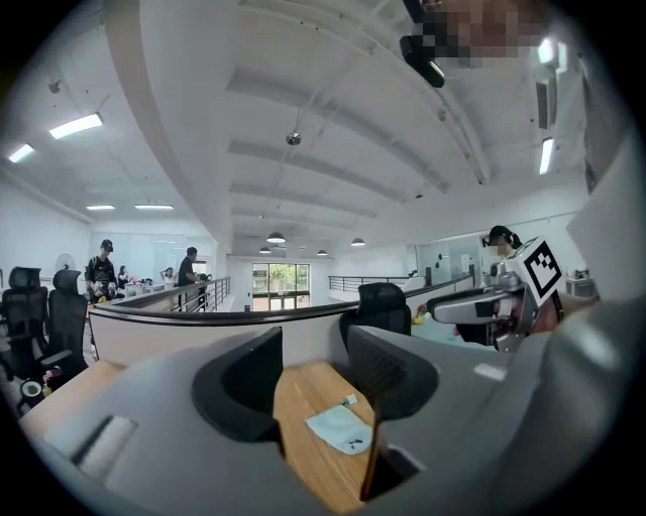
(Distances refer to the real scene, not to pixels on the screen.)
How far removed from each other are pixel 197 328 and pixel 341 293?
20.919 feet

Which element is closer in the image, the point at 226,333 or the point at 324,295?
the point at 226,333

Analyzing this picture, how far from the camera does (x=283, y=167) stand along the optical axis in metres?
3.32

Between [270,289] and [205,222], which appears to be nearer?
[205,222]

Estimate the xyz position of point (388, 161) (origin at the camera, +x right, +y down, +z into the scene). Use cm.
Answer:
(161.2, -221.0, 306.9)

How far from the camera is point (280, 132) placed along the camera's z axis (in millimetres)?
2318

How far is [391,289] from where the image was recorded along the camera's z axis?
0.85 meters

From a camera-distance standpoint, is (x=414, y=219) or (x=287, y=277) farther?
(x=287, y=277)

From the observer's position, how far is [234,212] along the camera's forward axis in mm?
4977

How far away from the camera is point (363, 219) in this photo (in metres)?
6.44

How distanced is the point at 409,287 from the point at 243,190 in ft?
17.76

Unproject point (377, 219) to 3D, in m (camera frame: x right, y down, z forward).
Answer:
(2.414, -1.530, 6.068)

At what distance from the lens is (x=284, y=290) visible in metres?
6.73

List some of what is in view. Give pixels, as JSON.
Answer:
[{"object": "pouch", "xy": [341, 427]}]

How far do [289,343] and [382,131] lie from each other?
132.10 inches

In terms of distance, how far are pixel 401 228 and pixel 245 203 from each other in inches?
219.03

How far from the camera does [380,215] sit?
19.548 feet

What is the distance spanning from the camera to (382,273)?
574.1 cm
